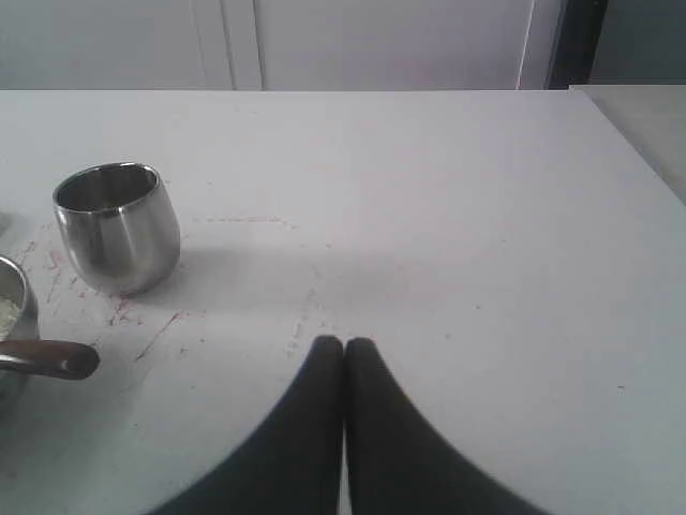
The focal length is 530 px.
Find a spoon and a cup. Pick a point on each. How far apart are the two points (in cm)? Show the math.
Spoon: at (54, 358), depth ≈ 23.0 cm
Cup: at (118, 224), depth ≈ 34.6 cm
Gap across the image ≈ 6.4 cm
Depth gap = 34.6 - 23.0 = 11.6 cm
Straight-line distance = √(gap across the image² + depth gap²) = √(6.4² + 11.6²) = 13.2 cm
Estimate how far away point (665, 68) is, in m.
0.984
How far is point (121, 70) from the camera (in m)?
1.158
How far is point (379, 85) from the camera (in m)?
1.167
